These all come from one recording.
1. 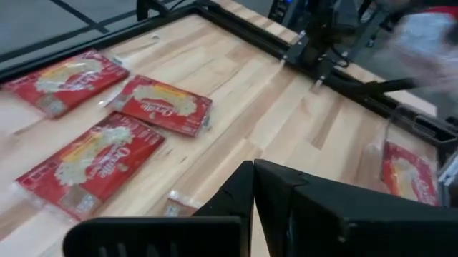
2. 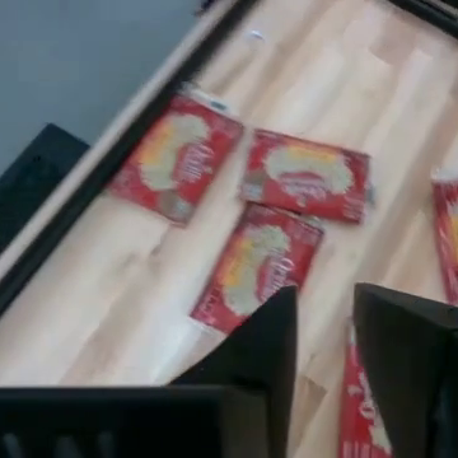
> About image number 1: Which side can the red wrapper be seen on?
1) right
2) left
2) left
